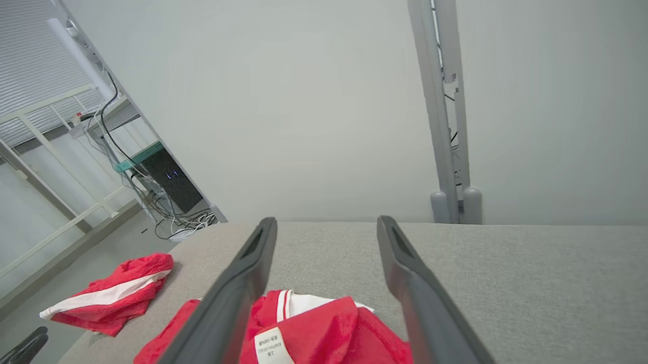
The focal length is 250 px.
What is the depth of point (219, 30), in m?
0.609
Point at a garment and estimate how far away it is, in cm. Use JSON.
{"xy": [97, 310], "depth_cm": 40.6}
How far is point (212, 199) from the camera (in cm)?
112.8
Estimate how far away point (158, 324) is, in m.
0.396
